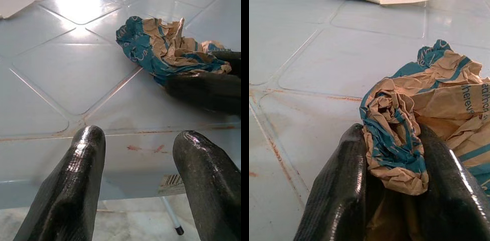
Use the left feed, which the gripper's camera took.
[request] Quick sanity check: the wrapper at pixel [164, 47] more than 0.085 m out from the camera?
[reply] yes
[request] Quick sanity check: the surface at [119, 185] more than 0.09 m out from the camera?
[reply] yes
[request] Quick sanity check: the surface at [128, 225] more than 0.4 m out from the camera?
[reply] yes
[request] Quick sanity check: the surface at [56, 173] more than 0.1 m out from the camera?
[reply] no
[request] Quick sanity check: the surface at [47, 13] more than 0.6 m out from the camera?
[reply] no
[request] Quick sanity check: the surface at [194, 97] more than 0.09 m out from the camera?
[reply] yes
